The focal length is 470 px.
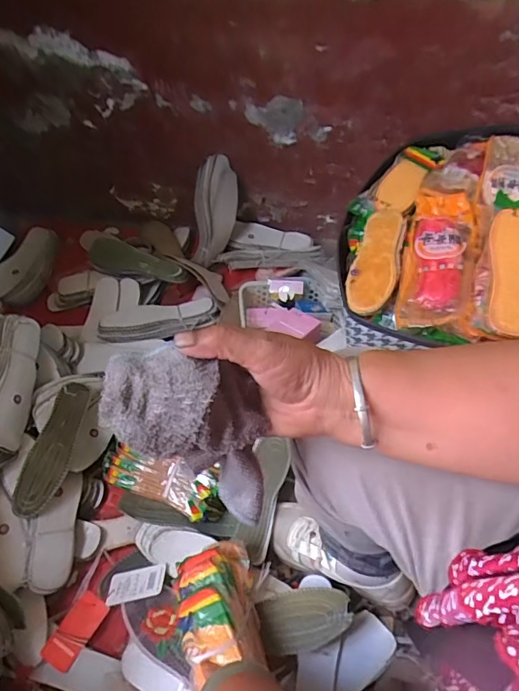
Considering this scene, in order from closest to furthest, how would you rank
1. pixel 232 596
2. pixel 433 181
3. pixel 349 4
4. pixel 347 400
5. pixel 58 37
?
pixel 347 400, pixel 232 596, pixel 433 181, pixel 349 4, pixel 58 37

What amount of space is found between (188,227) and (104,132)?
277 mm

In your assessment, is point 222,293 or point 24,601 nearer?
point 24,601

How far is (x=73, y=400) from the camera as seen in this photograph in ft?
2.681

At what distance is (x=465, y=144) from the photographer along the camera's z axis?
791 millimetres

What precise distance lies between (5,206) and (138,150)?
393mm

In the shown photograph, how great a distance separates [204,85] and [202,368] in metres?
0.854

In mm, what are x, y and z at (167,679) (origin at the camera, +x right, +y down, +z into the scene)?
(-120, 433, 609)

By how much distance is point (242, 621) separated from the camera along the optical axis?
0.562 m

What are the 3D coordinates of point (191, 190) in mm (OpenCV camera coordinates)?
(-164, -377, 1138)

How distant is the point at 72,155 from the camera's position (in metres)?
1.109

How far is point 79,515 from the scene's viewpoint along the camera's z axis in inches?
29.18

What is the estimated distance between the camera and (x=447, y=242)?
2.093ft

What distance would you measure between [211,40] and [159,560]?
0.902 metres

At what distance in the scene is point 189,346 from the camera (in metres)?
0.283

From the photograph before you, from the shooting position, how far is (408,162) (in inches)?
30.65

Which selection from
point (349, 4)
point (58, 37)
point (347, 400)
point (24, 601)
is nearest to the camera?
point (347, 400)

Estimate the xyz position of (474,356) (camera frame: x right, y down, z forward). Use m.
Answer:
(0.144, 0.007, 0.314)

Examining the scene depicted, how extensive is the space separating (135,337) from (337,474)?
0.665 metres

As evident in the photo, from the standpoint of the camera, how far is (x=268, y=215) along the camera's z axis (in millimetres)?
1147

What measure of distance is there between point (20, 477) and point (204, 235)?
620mm

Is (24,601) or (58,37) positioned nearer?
(24,601)
